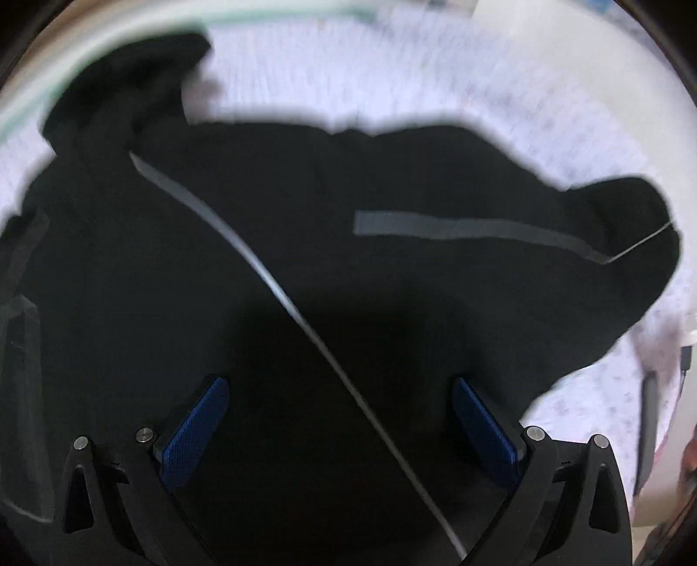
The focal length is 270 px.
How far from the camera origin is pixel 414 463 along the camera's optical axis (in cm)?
10.5

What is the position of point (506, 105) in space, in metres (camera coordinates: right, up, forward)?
(0.239, 0.280, 0.263)

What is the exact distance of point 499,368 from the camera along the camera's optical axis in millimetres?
123

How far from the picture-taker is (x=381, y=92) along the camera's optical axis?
258 millimetres

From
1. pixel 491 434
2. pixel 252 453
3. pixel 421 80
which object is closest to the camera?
pixel 491 434

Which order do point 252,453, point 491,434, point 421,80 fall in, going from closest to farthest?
point 491,434
point 252,453
point 421,80

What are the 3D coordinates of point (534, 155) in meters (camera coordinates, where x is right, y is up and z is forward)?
(0.251, 0.187, 0.251)

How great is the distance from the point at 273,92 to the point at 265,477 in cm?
35.8

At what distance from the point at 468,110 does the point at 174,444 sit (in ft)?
1.353

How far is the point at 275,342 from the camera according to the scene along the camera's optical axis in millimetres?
120

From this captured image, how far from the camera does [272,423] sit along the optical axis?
10.9 cm

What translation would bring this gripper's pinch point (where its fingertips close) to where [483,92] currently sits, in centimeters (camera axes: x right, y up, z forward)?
(20.3, 32.9, 13.3)

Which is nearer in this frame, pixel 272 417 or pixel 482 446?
pixel 482 446

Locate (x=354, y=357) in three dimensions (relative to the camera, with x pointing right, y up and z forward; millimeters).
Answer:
(5, -27, 120)

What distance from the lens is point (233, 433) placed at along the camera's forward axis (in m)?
0.106

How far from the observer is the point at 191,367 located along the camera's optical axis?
0.368 ft

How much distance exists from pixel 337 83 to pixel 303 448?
1.199 ft

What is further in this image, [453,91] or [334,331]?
[453,91]

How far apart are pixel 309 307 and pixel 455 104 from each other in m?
0.331

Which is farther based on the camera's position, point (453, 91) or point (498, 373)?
point (453, 91)

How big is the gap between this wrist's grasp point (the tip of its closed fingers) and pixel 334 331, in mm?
21

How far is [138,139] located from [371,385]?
0.252 metres

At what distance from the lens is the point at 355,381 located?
4.60 inches

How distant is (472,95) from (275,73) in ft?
0.877

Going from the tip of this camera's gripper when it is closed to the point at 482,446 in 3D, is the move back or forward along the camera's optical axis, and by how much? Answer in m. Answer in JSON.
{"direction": "back", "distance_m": 0.050}

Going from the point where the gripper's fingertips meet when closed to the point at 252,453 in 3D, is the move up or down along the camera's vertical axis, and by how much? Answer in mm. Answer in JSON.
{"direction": "down", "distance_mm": 37}

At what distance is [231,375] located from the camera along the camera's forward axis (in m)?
0.114
